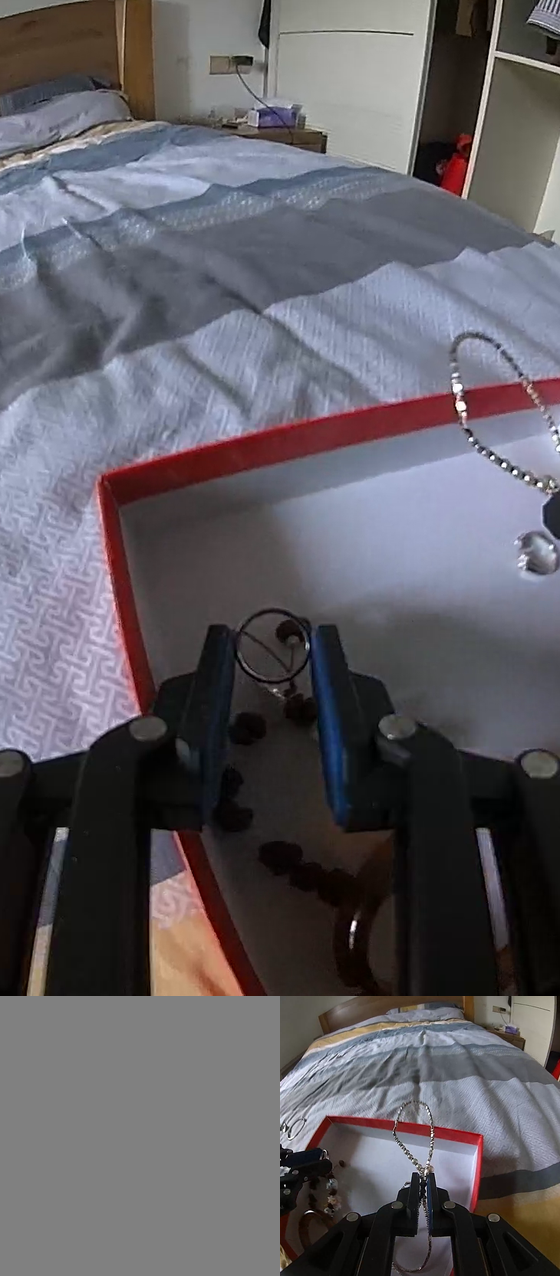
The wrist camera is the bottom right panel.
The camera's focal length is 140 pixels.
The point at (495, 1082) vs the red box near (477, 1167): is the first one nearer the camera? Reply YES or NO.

NO.

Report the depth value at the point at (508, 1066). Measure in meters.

0.261 meters.

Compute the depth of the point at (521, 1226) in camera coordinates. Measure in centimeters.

8.6 centimeters.

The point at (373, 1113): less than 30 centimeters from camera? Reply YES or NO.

YES.

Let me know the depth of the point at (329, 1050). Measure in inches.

32.3 inches.

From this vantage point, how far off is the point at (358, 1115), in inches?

8.5 inches.

